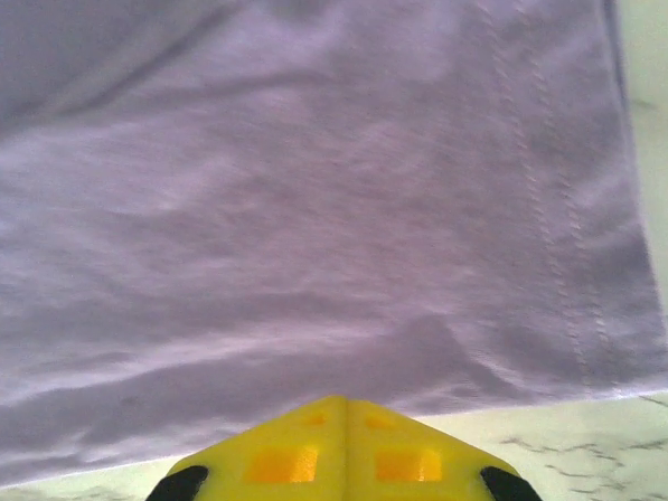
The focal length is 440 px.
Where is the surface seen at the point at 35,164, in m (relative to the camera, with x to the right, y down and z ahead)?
(-0.085, -0.024, 0.126)

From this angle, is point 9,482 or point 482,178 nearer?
point 482,178

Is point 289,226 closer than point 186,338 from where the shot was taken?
Yes

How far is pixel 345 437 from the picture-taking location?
7.3 cm

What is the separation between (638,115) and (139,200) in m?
0.128

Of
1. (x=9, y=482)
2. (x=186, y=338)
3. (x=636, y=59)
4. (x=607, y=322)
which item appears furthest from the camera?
(x=9, y=482)

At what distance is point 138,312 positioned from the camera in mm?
142

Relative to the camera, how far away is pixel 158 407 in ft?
0.515

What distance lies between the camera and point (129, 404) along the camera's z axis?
15.9 centimetres

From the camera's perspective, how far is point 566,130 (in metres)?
0.100

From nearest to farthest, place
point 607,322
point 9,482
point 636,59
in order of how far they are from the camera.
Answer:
point 636,59
point 607,322
point 9,482

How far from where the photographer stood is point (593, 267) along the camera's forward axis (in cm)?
11.2

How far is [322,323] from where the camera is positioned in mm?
132

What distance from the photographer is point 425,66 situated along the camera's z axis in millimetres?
100

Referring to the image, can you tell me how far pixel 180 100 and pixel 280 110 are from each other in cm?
2.6

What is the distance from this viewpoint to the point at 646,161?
0.329ft

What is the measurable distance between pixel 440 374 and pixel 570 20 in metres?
0.097

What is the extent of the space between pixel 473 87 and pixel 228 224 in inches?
2.85

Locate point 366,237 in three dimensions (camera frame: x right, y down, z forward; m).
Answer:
(0.009, -0.003, 0.119)

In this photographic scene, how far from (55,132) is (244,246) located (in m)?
0.060

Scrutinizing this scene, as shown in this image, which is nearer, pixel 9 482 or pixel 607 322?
pixel 607 322

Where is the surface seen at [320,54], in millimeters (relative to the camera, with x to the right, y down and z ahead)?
(-3, -46, 103)
